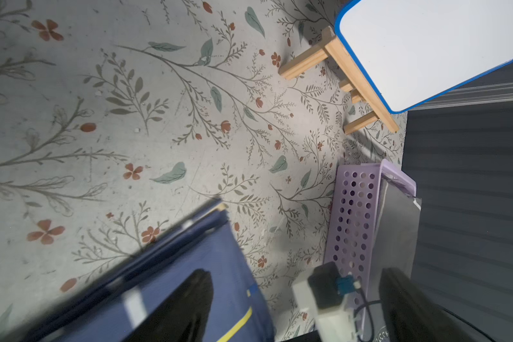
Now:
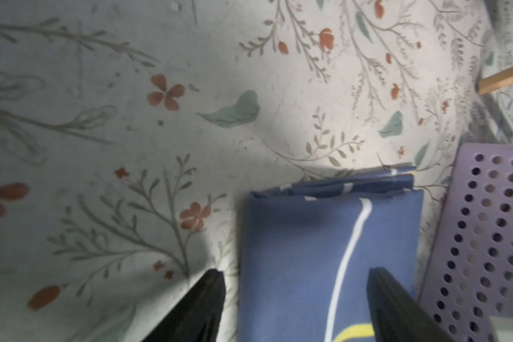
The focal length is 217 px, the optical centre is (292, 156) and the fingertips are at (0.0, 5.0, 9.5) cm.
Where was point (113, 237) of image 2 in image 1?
[104, 249]
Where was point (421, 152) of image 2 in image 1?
[305, 178]
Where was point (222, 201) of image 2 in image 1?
[166, 224]
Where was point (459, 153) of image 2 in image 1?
[337, 173]
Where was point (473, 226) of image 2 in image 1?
[346, 219]
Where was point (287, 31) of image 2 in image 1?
[200, 127]
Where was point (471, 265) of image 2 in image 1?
[346, 245]
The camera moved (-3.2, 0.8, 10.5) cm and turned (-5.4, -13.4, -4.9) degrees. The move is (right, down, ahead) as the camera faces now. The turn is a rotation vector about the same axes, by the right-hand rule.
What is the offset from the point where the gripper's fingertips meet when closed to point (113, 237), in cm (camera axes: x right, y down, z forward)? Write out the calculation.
Same point in image 1: (104, 249)
Lens distortion: small
Without the rotation = (104, 249) rotated by (5.4, 13.4, 4.9) degrees = (178, 203)
Disparity in x = 178 − 113 = 65 px
Pixels from centre = 178 − 292 = -114 px
Depth = (focal length × move right − pixels from centre × move ahead) ÷ disparity = (217 × (-3.2) − (-114) × 10.5) ÷ 65 = (-694.4 − (-1197)) ÷ 65 = 502.6 ÷ 65 = 7.7 cm
Right of the camera = (x − centre x) × depth ÷ focal length = (113 − 292) × 7.7 ÷ 217 = -6.4 cm
Down from the camera = (y − centre y) × depth ÷ focal length = (237 − 156) × 7.7 ÷ 217 = 2.9 cm
From the fingertips = (right, down, depth) − fingertips = (-6.4, 2.9, 7.7) − (0.0, 5.0, 9.5) = (-6.4, -2.1, -1.8) cm
Between the fingers? no
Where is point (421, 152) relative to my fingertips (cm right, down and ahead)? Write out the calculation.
Same point in image 1: (305, 178)
Lens distortion: small
Without the rotation = (305, 178) rotated by (5.4, 13.4, 4.9) degrees = (356, 161)
Disparity in x = 356 − 421 = -65 px
Pixels from centre = 356 − 292 = 64 px
Depth = (focal length × move right − pixels from centre × move ahead) ÷ disparity = (217 × (-3.2) − 64 × 10.5) ÷ (-65) = (-694.4 − 672) ÷ (-65) = -1366.4 ÷ (-65) = 21.0 cm
Right of the camera = (x − centre x) × depth ÷ focal length = (421 − 292) × 21.0 ÷ 217 = 12.5 cm
Down from the camera = (y − centre y) × depth ÷ focal length = (152 − 156) × 21.0 ÷ 217 = -0.4 cm
From the fingertips = (right, down, depth) − fingertips = (12.5, -0.4, 21.0) − (0.0, 5.0, 9.5) = (12.5, -5.4, 11.5) cm
Between the fingers? no
